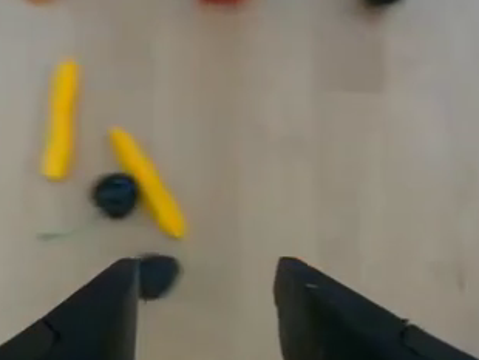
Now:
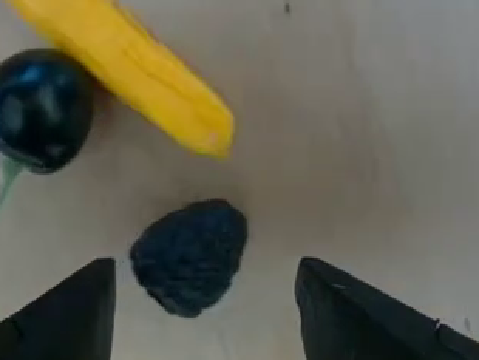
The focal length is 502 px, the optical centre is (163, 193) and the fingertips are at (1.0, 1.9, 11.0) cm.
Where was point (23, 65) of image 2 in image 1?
[118, 177]
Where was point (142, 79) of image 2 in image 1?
[158, 198]
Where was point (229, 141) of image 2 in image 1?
[183, 233]
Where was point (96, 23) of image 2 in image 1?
[146, 173]
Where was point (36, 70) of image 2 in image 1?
[123, 180]
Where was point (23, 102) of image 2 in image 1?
[114, 189]
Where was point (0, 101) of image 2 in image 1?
[104, 186]
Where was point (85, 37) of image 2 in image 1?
[141, 176]
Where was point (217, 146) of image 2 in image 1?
[178, 233]
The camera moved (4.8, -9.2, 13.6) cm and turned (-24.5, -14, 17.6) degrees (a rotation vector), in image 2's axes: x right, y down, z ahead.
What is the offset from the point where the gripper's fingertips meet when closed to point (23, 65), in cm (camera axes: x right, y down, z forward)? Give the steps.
Match in image 1: (118, 177)
Lens distortion: small
With the camera's turn undone = (118, 177) rotated by (24.5, 14, -17.6) degrees = (204, -57)
Parallax in x = 204 - 23 = 181 px
Pixels from centre = 204 - 163 = 41 px
Depth = (focal length * move right - pixels from centre * move ahead) / parallax = (502 * 4.8 - 41 * 13.6) / 181 = (2409.6 - 557.6) / 181 = 1852 / 181 = 10.2 cm
Right of the camera = (x - centre x) * depth / focal length = (23 - 163) * 10.2 / 502 = -2.8 cm
Down from the camera = (y - centre y) * depth / focal length = (65 - 193) * 10.2 / 502 = -2.6 cm
From the fingertips = (right, down, depth) - fingertips = (-2.8, -2.6, 10.2) - (1.0, 1.9, 11.0) = (-3.8, -4.5, -0.8) cm
Would closing now pinch that exact spot? no
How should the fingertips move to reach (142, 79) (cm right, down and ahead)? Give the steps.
Match in image 1: (158, 198)
Lens distortion: small
With the camera's turn undone = (158, 198) rotated by (24.5, 14, -17.6) degrees = (254, -50)
Parallax in y = -50 - 79 = -129 px
Pixels from centre = -50 - 193 = -243 px
Depth = (focal length * move down - pixels from centre * move ahead) / parallax = (502 * (-9.2) - (-243) * 13.6) / (-129) = (-4618.4 - (-3304.8)) / (-129) = -1313.6 / (-129) = 10.2 cm
Right of the camera = (x - centre x) * depth / focal length = (142 - 163) * 10.2 / 502 = -0.4 cm
Down from the camera = (y - centre y) * depth / focal length = (79 - 193) * 10.2 / 502 = -2.3 cm
From the fingertips = (right, down, depth) - fingertips = (-0.4, -2.3, 10.2) - (1.0, 1.9, 11.0) = (-1.4, -4.2, -0.8) cm
Would closing now pinch that exact spot? no
